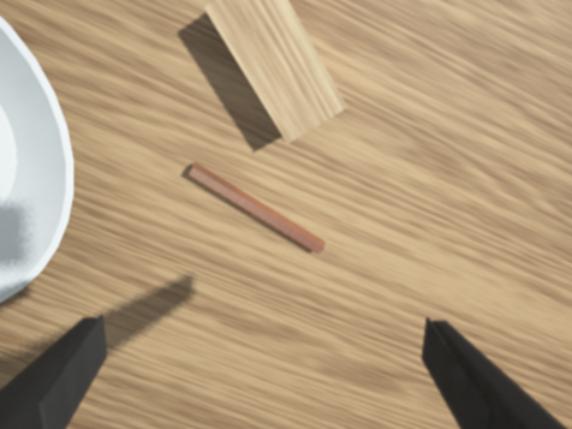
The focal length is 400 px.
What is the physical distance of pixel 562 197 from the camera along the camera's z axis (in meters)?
0.20

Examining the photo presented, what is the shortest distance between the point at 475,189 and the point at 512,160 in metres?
0.02

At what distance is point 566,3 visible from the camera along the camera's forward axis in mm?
170

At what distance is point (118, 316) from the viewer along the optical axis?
0.691 ft

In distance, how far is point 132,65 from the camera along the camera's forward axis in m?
0.17

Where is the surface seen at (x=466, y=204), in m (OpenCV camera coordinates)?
(0.087, -0.005, 0.201)

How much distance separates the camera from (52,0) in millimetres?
155

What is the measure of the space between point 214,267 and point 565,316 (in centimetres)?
18.7

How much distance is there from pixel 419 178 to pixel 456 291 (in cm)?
6.6

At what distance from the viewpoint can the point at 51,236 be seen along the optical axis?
16.8cm

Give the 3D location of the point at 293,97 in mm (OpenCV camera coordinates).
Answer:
(3, -46, 158)

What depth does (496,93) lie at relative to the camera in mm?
182

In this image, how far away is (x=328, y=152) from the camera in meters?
0.19

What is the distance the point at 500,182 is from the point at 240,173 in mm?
123
